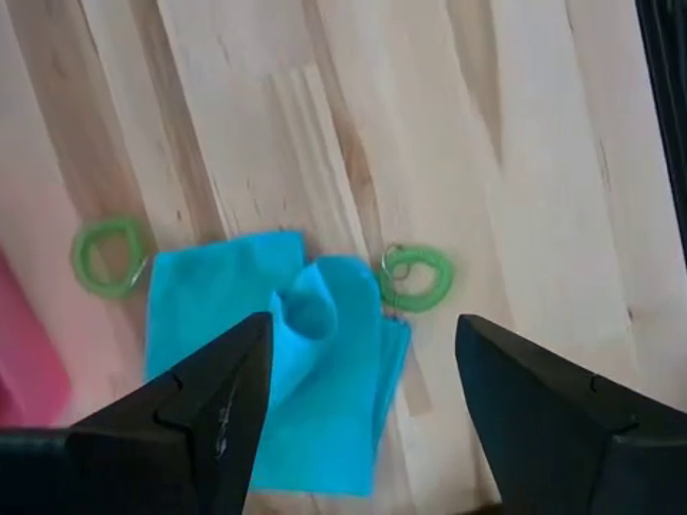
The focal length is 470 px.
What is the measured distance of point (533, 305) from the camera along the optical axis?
33.7 cm

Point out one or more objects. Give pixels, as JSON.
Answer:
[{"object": "teal cloth", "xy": [272, 351]}]

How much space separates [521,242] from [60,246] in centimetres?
30.9

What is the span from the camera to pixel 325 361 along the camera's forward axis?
0.998 ft

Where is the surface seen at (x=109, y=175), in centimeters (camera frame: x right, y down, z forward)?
(-14.9, -5.2, 28.8)

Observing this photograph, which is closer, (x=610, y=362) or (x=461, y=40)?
(x=461, y=40)

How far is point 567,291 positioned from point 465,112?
148mm

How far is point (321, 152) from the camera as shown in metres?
0.307

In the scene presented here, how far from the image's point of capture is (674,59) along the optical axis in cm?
33.6

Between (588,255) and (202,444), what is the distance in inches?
13.49

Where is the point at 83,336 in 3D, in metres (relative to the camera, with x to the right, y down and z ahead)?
(-0.169, 0.052, 0.293)

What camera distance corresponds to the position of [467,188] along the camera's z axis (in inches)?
12.74

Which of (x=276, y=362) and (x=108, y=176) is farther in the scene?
(x=108, y=176)

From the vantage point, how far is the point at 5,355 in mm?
241

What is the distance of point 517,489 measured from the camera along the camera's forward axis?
0.082 metres

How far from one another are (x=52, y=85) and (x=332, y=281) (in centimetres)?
21.4

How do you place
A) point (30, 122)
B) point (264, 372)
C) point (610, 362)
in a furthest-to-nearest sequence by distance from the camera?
point (610, 362)
point (30, 122)
point (264, 372)

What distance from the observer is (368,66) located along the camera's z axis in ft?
1.009
